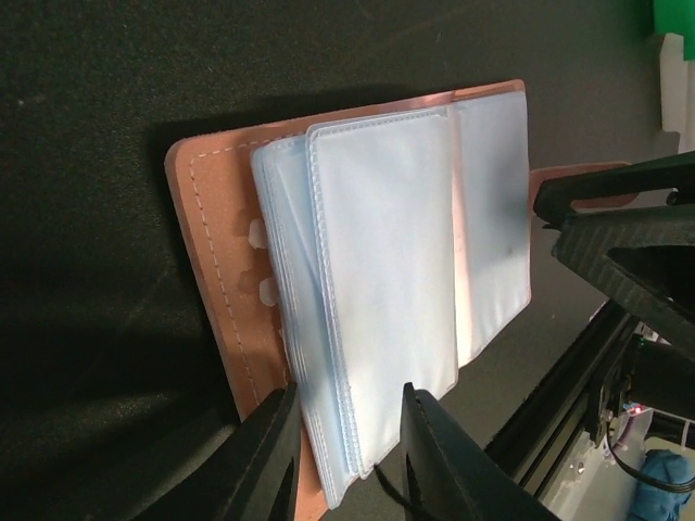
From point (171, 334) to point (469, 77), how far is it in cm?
13.2

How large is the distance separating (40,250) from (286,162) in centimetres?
4.5

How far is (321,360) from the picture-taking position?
4.04 inches

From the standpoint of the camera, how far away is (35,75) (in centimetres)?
6.4

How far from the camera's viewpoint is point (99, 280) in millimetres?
74

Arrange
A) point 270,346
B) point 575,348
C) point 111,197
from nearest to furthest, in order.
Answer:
point 111,197 < point 270,346 < point 575,348

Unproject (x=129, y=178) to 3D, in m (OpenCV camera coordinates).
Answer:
(-0.039, -0.015, 0.076)

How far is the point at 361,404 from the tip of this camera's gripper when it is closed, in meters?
0.02

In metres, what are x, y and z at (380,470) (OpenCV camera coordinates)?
(0.011, 0.071, 0.145)

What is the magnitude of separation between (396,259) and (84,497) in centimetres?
8.5

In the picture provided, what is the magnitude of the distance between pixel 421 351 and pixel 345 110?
0.244 feet

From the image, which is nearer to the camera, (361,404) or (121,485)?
(121,485)

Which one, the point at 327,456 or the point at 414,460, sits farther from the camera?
the point at 327,456

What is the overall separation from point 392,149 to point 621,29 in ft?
0.90

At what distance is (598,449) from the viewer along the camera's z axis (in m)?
0.39

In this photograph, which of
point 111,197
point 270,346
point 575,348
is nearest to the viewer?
point 111,197

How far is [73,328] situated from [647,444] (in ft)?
2.93

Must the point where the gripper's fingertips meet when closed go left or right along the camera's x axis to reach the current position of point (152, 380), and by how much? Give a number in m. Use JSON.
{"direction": "left", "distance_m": 0.039}

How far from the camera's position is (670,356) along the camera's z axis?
14.93 inches

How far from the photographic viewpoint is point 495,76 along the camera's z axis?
166 mm

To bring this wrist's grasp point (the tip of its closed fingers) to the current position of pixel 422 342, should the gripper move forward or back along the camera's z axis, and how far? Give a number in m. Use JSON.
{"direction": "forward", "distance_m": 0.037}

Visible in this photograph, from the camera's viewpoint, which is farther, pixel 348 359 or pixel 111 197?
pixel 348 359

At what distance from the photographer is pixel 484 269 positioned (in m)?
0.16

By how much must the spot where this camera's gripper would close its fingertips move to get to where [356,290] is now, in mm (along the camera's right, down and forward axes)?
(1, -27, 10)

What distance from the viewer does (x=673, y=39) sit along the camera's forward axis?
0.34 m

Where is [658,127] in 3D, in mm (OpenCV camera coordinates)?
(305, -135, 415)

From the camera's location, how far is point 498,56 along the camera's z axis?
6.53 inches
